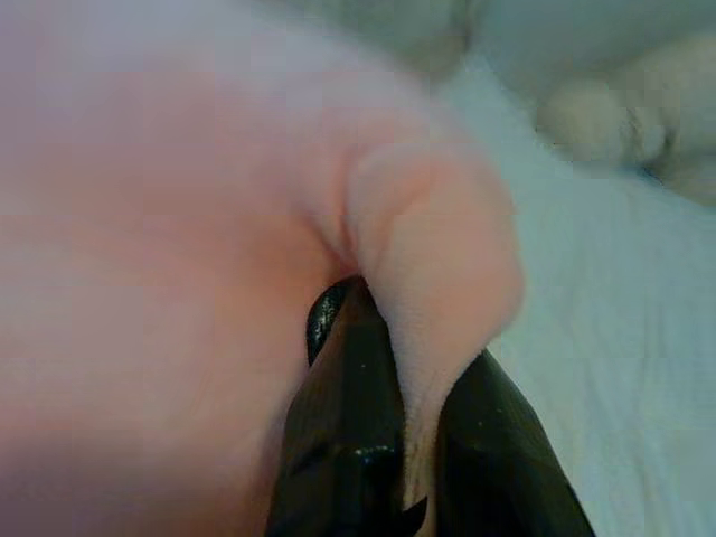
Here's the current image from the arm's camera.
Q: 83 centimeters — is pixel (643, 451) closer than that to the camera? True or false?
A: true
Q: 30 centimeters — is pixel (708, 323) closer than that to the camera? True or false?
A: false
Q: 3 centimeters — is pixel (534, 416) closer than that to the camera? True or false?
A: false
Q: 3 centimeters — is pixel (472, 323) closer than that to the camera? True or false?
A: false
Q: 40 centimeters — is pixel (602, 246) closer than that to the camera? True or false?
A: false
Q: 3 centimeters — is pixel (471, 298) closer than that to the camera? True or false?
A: false
